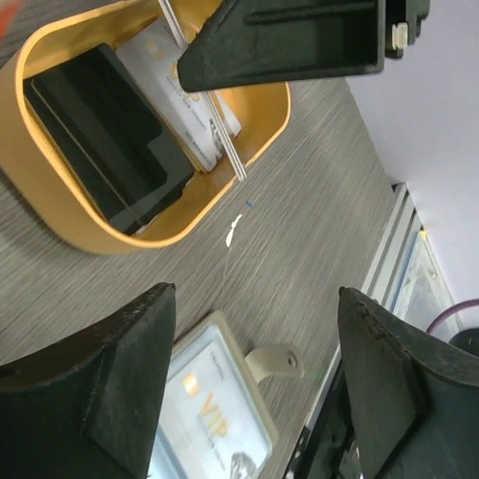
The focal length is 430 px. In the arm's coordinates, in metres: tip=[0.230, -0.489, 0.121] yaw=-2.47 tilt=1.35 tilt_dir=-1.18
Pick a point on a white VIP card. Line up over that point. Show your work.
White VIP card: at (149, 52)
Going straight down, the gripper lands at: (97, 322)
Gap right in the picture ≈ -0.001 m
Gap up in the picture ≈ 0.153 m
Picture right, in the arm's axes = (cos(yaw), sin(yaw)) = (cos(-2.47), sin(-2.47)) = (-0.783, -0.622)
Picture up, in the arm's axes = (-sin(yaw), cos(yaw)) = (0.622, -0.783)
Move = gap right × picture right + gap up × picture up = -0.001 × (-0.783, -0.622) + 0.153 × (0.622, -0.783) = (0.096, -0.119) m
New position = tip + move = (0.230, -0.489) + (0.096, -0.119) = (0.326, -0.608) m
Length of the move = √(0.096² + (-0.119)²) = 0.153 m
Lined up to begin with (within 0.02 m)? 0.153 ≥ 0.02, so no
